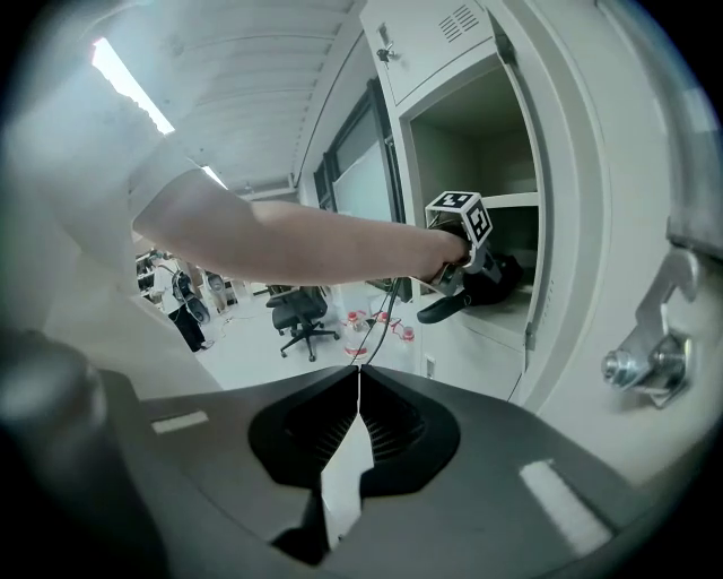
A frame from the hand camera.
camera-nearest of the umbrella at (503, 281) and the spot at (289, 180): the umbrella at (503, 281)
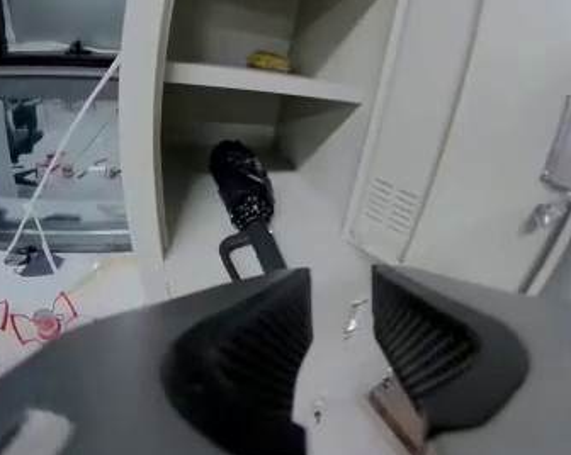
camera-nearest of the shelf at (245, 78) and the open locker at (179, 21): the shelf
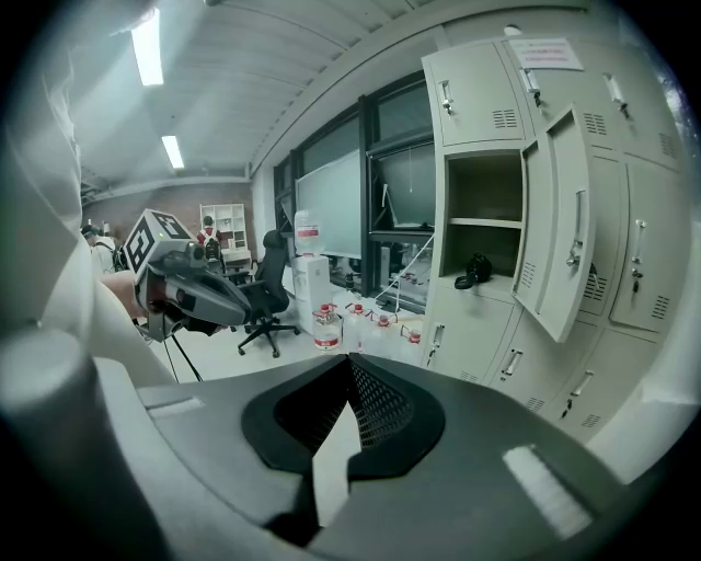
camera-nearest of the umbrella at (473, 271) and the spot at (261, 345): the umbrella at (473, 271)
